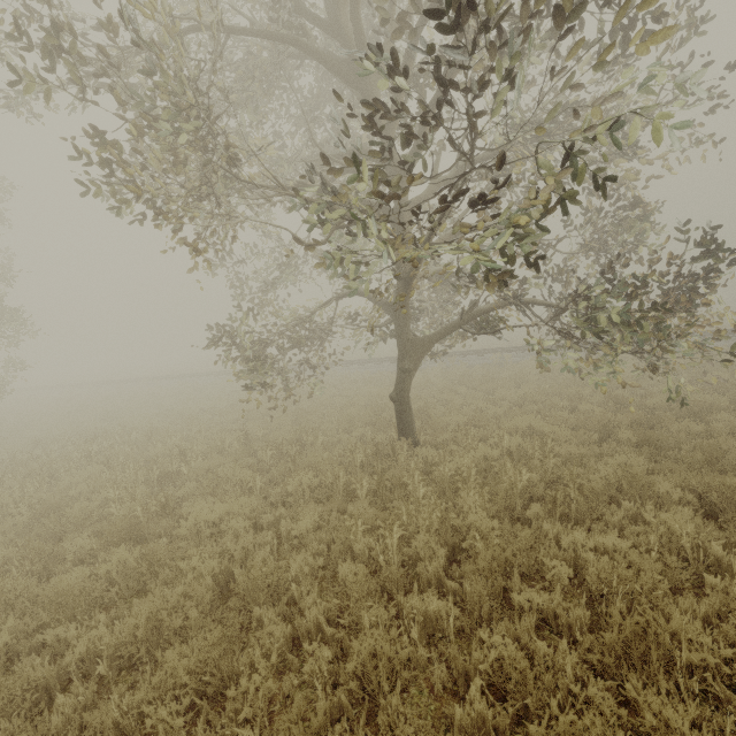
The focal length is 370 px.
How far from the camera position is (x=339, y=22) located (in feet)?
25.5

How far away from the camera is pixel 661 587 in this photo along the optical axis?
12.7 ft

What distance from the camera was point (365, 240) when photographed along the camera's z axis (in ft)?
39.7

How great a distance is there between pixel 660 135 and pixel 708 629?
4.12 metres

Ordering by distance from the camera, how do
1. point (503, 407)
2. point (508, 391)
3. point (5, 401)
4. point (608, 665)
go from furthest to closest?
point (5, 401), point (508, 391), point (503, 407), point (608, 665)

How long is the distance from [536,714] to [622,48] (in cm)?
829

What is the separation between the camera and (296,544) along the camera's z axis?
235 inches

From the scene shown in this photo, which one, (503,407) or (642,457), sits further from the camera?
(503,407)

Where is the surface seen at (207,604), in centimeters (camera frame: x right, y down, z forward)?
(-192, 282, 440)

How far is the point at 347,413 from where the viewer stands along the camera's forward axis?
38.6 ft

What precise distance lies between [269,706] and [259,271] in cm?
1255

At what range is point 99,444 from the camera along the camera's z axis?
11.6 meters

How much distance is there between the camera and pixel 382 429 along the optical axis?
35.2ft

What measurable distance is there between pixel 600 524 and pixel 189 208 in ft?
24.6

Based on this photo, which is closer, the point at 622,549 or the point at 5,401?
the point at 622,549

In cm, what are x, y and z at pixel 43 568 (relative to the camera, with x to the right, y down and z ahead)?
(-510, 315, 578)

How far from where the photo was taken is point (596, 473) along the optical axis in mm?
6328

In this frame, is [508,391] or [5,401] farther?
[5,401]

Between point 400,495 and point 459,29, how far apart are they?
622 centimetres

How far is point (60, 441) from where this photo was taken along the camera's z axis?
12.6 meters

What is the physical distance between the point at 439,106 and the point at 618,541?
534cm

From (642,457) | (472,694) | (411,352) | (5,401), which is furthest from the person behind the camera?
(5,401)
